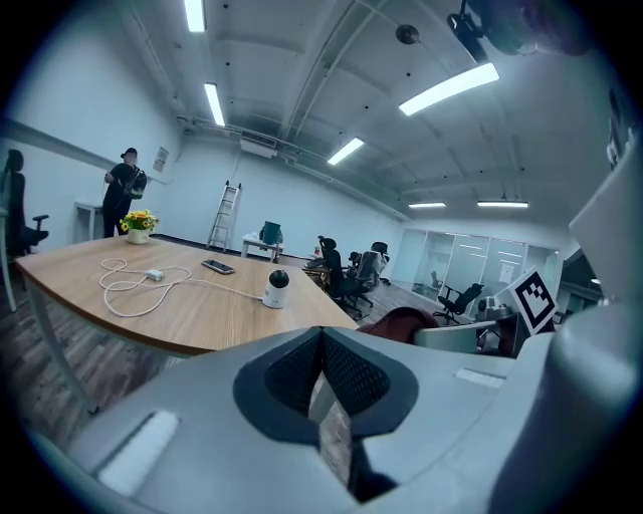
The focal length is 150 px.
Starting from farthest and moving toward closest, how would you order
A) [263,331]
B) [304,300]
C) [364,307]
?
1. [364,307]
2. [304,300]
3. [263,331]

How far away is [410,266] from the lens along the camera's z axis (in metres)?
5.30

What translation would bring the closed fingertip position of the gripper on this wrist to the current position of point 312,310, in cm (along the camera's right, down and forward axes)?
(-3.3, 14.2, 39.1)

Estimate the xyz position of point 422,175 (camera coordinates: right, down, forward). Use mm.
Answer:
(3152, -2443, 3863)

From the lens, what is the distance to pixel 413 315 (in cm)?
16.6

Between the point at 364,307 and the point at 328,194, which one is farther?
the point at 328,194

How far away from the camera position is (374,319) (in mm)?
2204

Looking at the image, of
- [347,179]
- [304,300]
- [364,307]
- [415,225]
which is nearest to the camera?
[304,300]

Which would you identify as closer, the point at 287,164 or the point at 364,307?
the point at 364,307

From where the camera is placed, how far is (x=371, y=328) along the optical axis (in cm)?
17.3

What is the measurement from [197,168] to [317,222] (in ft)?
12.51

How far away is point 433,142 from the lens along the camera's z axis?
2441 mm

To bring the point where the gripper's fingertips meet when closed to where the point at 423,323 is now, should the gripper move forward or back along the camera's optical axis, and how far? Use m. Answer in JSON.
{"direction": "forward", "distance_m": 0.051}

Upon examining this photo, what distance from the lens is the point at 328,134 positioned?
3.27 m

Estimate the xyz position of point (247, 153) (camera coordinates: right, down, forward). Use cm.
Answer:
(-204.3, -284.6, 356.8)

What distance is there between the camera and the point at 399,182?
4799 mm

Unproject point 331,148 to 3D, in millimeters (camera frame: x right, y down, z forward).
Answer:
(303, -3022, 3802)

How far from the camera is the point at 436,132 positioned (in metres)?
2.15

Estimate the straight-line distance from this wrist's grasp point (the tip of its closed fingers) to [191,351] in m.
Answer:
0.29

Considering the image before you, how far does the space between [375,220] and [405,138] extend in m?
3.10

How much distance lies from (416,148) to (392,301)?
12.514 feet

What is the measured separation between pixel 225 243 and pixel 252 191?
62.67 inches

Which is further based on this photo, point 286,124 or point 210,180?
point 210,180

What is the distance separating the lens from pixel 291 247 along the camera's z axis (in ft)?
14.53

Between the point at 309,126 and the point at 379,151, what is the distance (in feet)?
6.28

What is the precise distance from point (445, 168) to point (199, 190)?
6619 millimetres

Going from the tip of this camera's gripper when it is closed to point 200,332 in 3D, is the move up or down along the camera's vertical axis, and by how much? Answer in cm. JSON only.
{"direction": "down", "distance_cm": 10.8}
